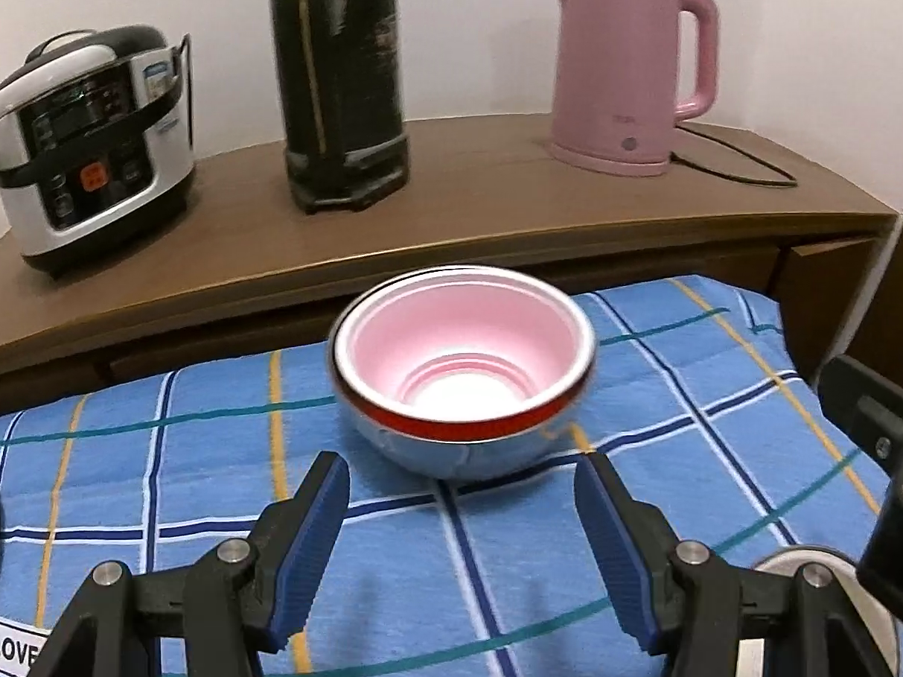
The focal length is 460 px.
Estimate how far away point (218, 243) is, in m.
0.328
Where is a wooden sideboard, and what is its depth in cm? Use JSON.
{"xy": [249, 274], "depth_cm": 28.7}
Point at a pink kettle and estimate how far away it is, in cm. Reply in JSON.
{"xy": [617, 109], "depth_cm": 39.8}
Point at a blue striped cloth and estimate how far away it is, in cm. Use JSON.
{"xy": [464, 657], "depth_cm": 15.4}
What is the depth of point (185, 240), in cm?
33.9
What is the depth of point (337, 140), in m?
0.320
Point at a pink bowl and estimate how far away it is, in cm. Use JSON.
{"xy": [452, 351], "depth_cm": 26.4}
